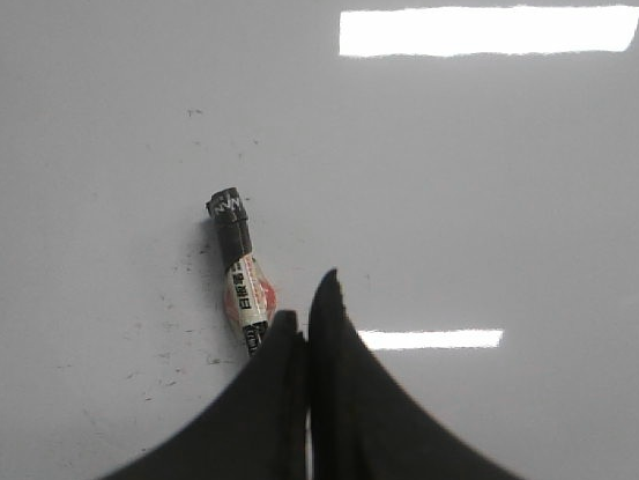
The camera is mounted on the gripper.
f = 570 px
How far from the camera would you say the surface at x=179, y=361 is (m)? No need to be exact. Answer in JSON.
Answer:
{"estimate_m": 0.33}
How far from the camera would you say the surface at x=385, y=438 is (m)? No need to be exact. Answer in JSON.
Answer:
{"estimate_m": 0.07}
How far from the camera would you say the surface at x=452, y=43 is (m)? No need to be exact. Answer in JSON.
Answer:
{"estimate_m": 0.39}
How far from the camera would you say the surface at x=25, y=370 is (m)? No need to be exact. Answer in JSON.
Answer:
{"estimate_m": 0.33}
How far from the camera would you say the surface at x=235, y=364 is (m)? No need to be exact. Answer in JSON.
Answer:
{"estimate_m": 0.34}
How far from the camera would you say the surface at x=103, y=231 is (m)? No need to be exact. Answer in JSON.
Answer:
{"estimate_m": 0.35}
